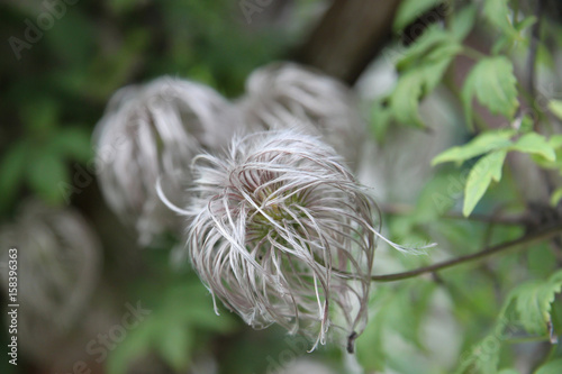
Straight-line distance, the green leaf at column 476, row 147 to the dried seed pod at column 156, row 146: 12.1cm.
The green leaf at column 476, row 147 has a depth from the camera of 23.1cm.
Measured in 3D, the distance from the spot at pixel column 245, row 52 to the spot at pixel column 69, row 258 is 12.6cm.
The z-distance from the camera to the dried seed pod at column 156, row 146 is 30.1cm.
From the viewpoint of this photo, the spot at pixel column 209, row 10 is 40.0cm away.
